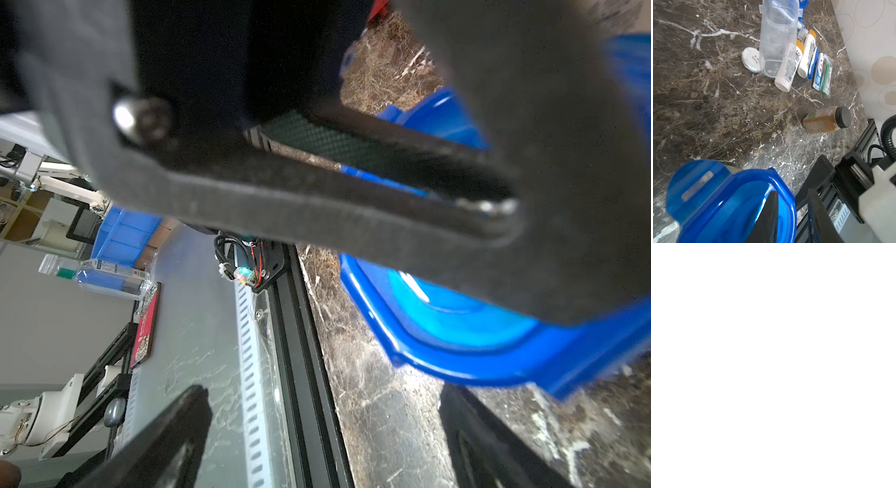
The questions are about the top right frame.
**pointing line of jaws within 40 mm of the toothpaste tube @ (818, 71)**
No.

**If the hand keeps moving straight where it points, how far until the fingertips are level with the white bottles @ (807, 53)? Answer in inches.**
Roughly 12.5 in.

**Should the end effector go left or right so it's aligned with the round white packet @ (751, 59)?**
Left.

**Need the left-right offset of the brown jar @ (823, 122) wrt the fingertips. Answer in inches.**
2.7 in right.

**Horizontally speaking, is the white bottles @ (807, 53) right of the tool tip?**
Yes.

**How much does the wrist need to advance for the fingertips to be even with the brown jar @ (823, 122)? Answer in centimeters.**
Roughly 20.3 cm.

